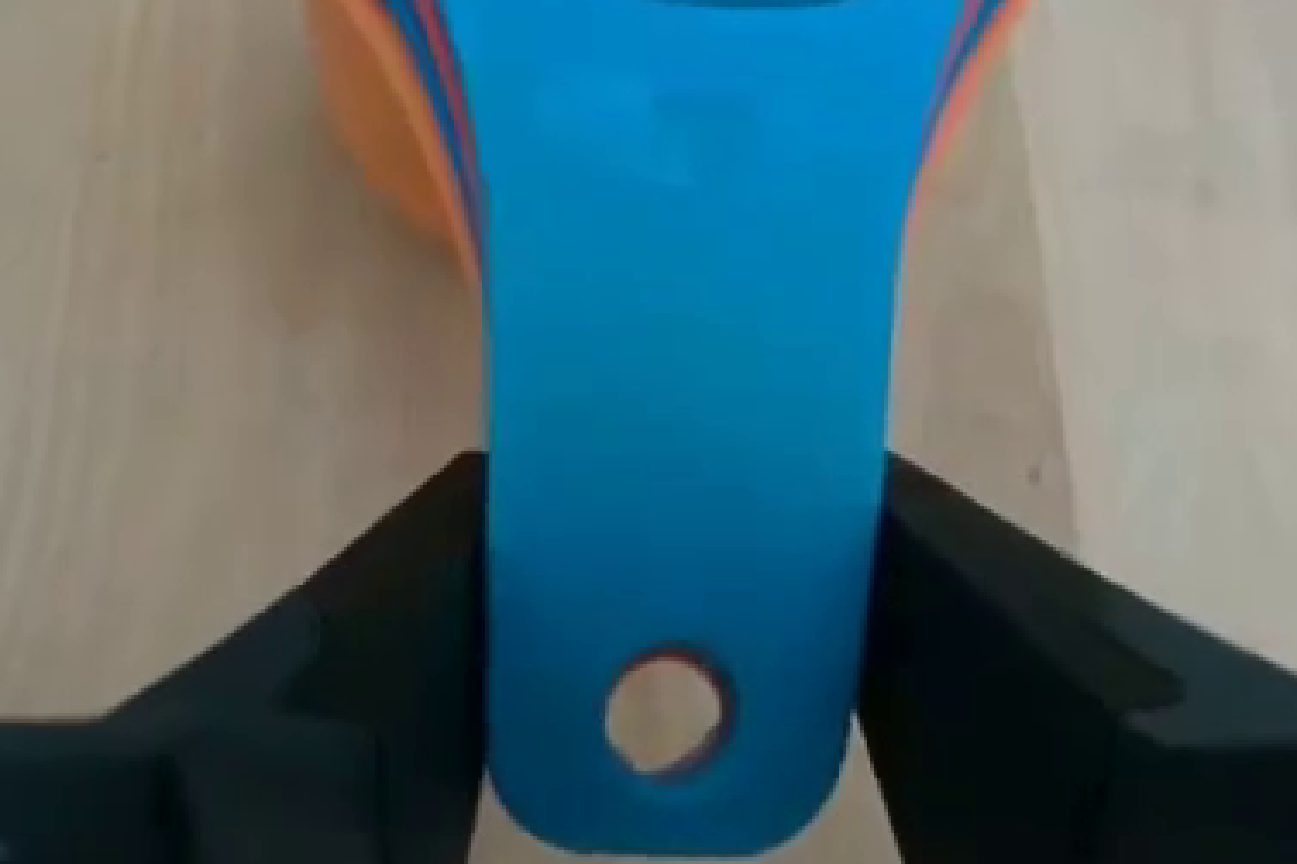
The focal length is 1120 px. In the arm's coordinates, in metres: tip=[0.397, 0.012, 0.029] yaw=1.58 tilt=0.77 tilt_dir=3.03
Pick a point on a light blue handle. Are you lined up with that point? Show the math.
Light blue handle: at (679, 535)
Going straight down, the gripper lands at: (647, 489)
Error right in the picture ≈ -0.002 m
Error up in the picture ≈ -0.008 m
Picture right, in the arm's axes = (cos(yaw), sin(yaw)) = (cos(1.58), sin(1.58)) = (-0.009, 1.000)
Picture up, in the arm's axes = (-sin(yaw), cos(yaw)) = (-1.000, -0.009)
Move = error right × picture right + error up × picture up = -0.002 × (-0.009, 1.000) + (-0.008) × (-1.000, -0.009) = (0.008, -0.002) m
Goal = tip + move = (0.397, 0.012) + (0.008, -0.002) = (0.405, 0.010) m
Distance to move = √(0.008² + (-0.002)²) = 0.008 m
Lined up (within 0.02 m)? 0.008 < 0.02, so yes
